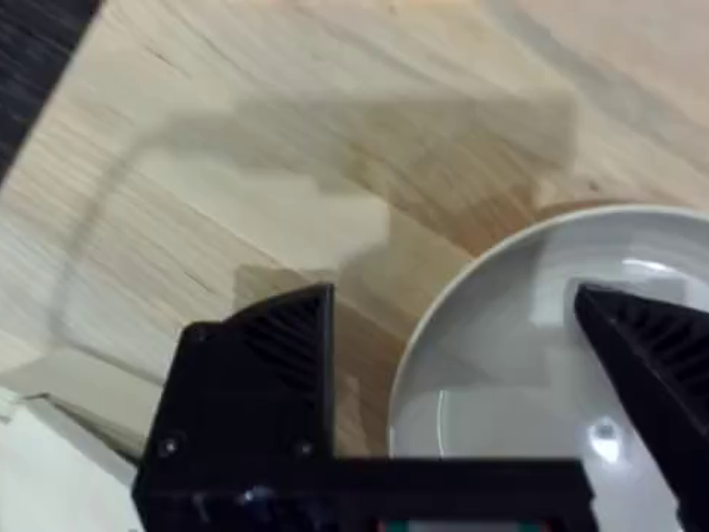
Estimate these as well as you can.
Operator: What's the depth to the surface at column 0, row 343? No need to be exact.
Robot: 23 centimeters
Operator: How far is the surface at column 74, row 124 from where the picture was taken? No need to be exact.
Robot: 22 centimeters
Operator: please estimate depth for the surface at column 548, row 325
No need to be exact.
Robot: 22 centimeters
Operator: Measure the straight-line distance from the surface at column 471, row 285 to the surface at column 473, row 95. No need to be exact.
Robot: 8 centimeters
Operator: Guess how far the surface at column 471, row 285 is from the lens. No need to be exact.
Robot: 21 centimeters
